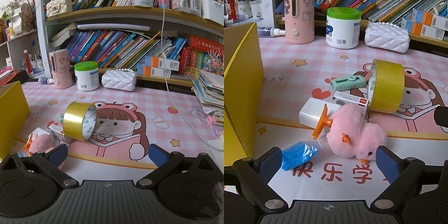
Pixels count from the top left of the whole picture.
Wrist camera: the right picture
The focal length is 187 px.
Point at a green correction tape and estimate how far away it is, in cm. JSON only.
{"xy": [348, 83], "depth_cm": 33.5}
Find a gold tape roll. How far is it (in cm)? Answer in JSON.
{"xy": [387, 87], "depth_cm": 24.6}
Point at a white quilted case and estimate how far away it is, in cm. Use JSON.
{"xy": [387, 40], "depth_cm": 45.8}
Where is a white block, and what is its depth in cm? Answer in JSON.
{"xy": [311, 112], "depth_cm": 25.8}
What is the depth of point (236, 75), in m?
0.192
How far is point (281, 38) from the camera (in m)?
0.531
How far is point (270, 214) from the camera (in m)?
0.053
